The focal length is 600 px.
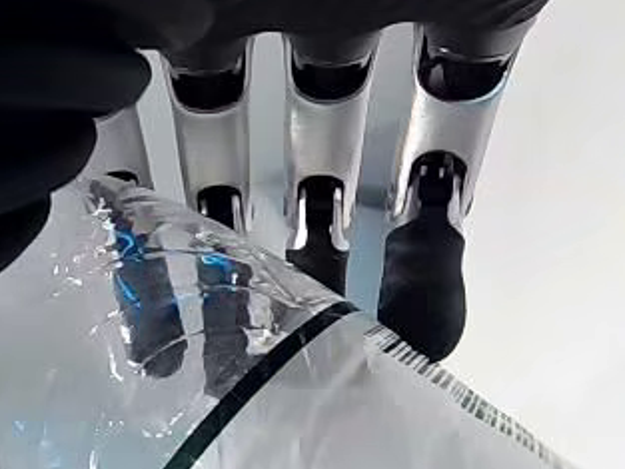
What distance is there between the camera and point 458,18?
0.310ft

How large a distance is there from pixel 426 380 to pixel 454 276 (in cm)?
6.1

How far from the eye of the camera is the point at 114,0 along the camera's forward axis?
0.05m

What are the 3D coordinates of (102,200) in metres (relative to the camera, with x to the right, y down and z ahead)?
(-0.038, -0.006, 0.108)

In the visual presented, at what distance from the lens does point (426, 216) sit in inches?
6.12

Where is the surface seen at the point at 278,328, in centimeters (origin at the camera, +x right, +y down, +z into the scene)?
(-0.5, 1.4, 9.1)

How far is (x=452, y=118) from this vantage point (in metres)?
0.15

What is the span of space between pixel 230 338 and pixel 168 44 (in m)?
0.04

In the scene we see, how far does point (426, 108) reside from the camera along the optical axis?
5.79 inches

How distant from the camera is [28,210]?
0.06 m

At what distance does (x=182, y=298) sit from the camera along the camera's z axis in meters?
0.09

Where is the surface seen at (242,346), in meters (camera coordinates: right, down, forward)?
(-0.010, 0.017, 0.088)

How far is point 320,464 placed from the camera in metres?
0.08

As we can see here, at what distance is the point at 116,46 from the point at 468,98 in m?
0.10

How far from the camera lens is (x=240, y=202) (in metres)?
0.17

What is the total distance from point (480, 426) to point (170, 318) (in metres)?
0.05

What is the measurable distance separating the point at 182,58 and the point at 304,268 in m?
0.07
